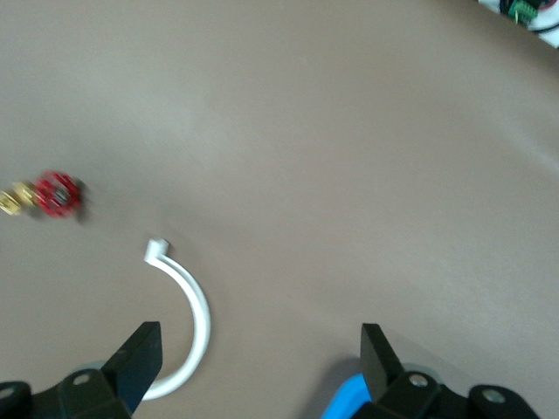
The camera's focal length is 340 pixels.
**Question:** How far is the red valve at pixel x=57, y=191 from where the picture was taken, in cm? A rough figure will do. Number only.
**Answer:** 37

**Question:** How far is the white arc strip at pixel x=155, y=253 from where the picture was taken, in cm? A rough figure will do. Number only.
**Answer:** 37

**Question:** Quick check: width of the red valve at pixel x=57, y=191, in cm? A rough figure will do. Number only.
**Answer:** 5

